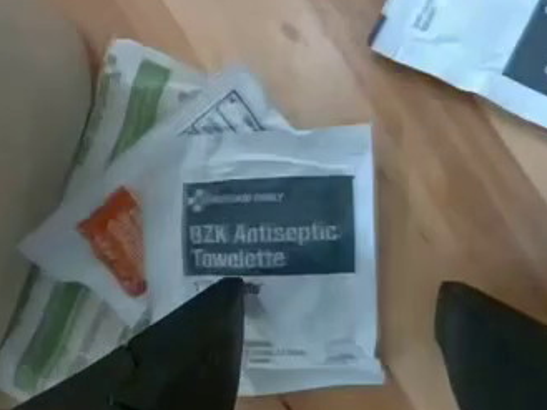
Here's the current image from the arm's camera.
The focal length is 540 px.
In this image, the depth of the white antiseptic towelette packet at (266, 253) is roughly 112 millimeters.
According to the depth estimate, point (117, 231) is 122 millimeters from the camera.
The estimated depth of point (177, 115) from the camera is 121 millimeters.
